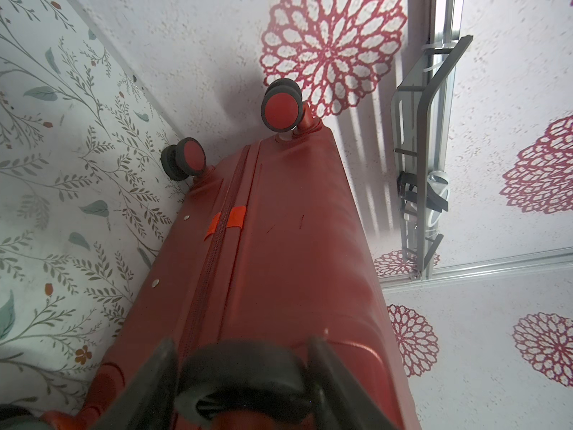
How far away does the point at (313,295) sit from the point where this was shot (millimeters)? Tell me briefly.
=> The camera is separated from the point at (313,295) by 157 mm.
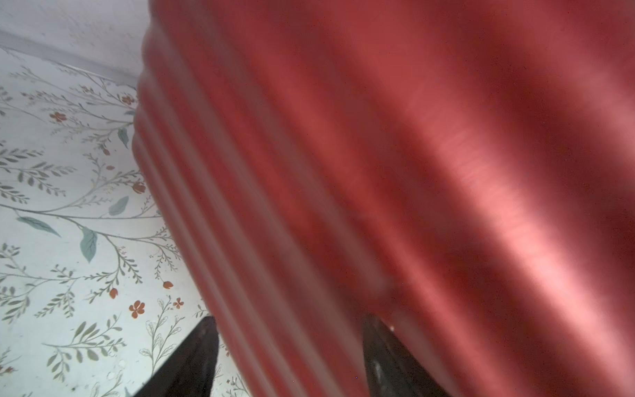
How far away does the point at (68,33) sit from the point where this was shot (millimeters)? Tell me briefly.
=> The camera is separated from the point at (68,33) by 287 mm.
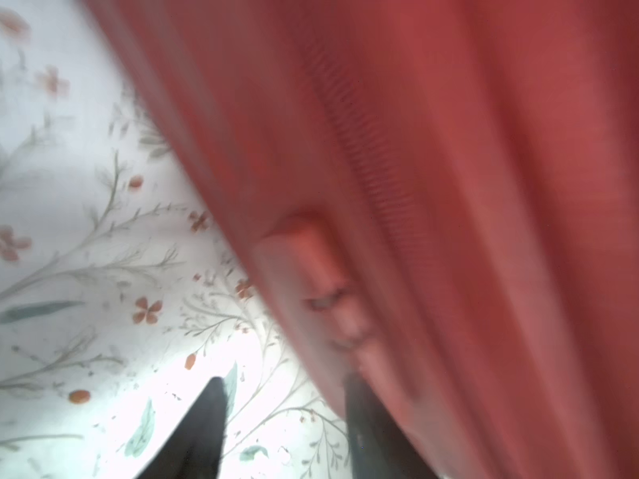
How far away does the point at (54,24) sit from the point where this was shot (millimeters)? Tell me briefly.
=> The camera is separated from the point at (54,24) by 117 mm.
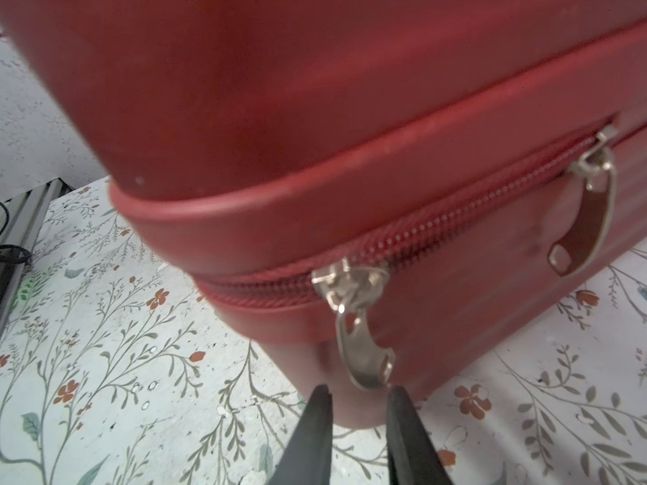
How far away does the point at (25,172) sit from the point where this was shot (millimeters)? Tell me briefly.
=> The camera is separated from the point at (25,172) by 566 mm.
